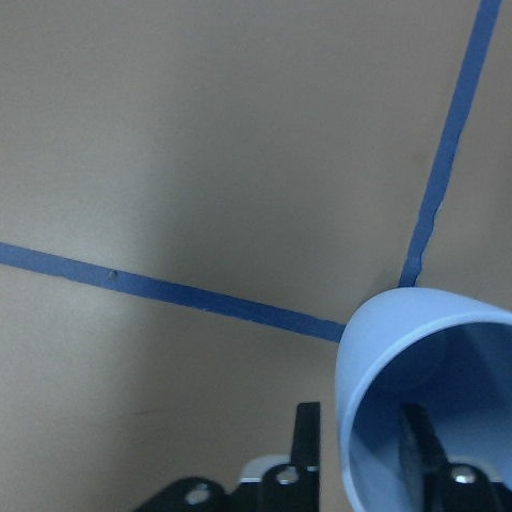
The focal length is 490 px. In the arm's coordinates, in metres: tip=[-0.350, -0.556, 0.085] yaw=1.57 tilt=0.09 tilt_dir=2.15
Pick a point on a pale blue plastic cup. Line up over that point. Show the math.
Pale blue plastic cup: at (511, 397)
Going straight down, the gripper lands at: (333, 361)
Error right in the image ≈ 0.066 m
Error up in the image ≈ -0.001 m
Image right, in the arm's axes = (cos(yaw), sin(yaw)) = (cos(1.57), sin(1.57)) = (0.001, 1.000)
Image up, in the arm's axes = (-sin(yaw), cos(yaw)) = (-1.000, 0.001)
Move = error right * image right + error up * image up = 0.066 * (0.001, 1.000) + (-0.001) * (-1.000, 0.001) = (0.001, 0.066) m
Target = tip + move = (-0.350, -0.556) + (0.001, 0.066) = (-0.349, -0.490) m
Length of the move = sqrt(0.001^2 + 0.066^2) = 0.066 m
Lined up before the move (within 0.02 m)? 0.066 >= 0.02, so no
